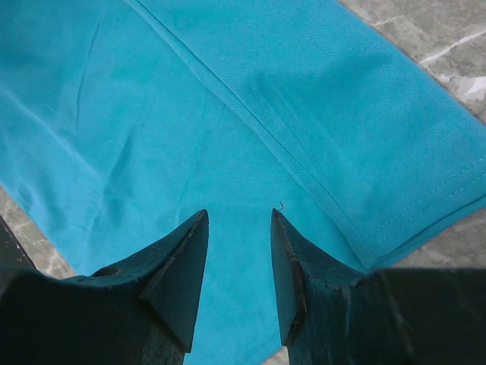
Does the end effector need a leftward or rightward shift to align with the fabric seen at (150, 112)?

left

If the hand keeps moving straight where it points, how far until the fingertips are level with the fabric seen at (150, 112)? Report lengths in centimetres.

12.2

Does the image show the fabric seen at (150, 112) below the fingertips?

no

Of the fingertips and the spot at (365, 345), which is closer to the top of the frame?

the fingertips

